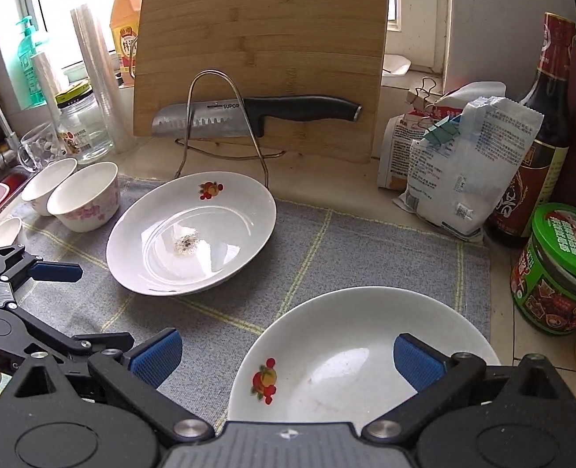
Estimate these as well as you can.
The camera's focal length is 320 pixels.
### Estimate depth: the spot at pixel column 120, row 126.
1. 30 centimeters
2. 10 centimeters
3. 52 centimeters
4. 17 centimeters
3.

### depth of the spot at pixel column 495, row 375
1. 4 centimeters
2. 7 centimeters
2.

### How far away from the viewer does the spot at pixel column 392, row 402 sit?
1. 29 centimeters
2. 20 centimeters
2.

